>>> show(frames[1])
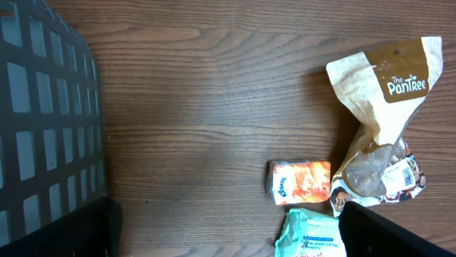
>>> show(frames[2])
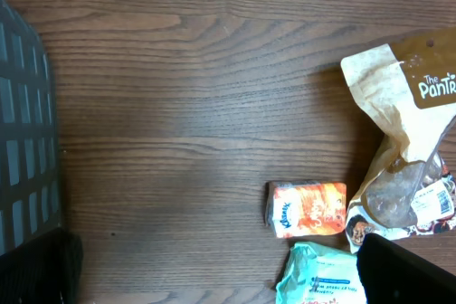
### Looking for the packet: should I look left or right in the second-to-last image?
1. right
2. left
1

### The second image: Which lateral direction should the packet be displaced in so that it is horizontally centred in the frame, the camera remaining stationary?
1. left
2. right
1

